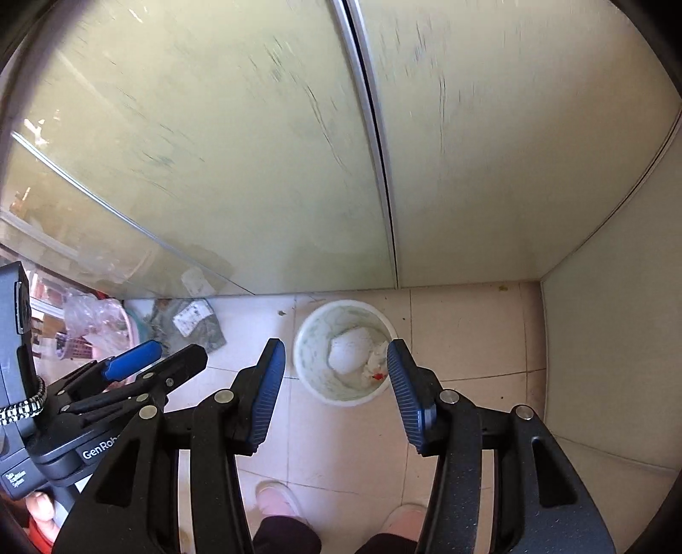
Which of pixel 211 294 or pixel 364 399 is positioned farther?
pixel 211 294

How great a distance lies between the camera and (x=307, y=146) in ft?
0.511

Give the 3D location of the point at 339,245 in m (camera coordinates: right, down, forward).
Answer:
(0.006, -0.041, 0.301)

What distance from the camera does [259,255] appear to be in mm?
342

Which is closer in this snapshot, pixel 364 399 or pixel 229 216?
pixel 229 216

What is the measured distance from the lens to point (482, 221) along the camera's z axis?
227 millimetres

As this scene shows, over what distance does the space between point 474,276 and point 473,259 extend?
3.19 inches

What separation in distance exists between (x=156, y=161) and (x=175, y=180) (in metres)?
0.028

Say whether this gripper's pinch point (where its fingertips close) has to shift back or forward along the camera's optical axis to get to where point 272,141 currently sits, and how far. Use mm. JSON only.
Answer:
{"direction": "forward", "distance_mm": 21}

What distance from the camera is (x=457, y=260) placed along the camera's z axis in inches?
12.72

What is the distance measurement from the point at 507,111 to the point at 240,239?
287 millimetres

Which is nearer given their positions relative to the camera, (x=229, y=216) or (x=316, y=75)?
(x=316, y=75)

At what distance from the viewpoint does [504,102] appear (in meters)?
0.100

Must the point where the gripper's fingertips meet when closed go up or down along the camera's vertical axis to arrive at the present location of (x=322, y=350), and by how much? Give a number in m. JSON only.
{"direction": "down", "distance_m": 0.106}

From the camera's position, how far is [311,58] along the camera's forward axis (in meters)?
0.093

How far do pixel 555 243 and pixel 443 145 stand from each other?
0.243 metres

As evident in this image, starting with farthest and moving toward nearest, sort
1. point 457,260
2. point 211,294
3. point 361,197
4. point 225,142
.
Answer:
point 211,294 > point 457,260 > point 361,197 > point 225,142

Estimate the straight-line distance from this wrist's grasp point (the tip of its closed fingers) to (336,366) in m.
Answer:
0.447

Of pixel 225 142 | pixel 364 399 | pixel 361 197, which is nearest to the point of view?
pixel 225 142

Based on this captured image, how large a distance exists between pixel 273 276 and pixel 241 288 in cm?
13.3

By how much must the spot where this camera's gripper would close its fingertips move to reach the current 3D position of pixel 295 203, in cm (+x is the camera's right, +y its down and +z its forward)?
(-3.4, -10.4, 9.1)

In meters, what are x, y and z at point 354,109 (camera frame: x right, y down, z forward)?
(0.012, -0.098, 0.126)

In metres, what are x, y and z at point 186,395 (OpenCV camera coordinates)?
(-0.457, 0.355, 0.672)

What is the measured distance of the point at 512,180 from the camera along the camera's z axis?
0.163 metres

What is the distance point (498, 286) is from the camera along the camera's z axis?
1.623 ft

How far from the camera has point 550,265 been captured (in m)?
0.314

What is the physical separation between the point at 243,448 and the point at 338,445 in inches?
22.53
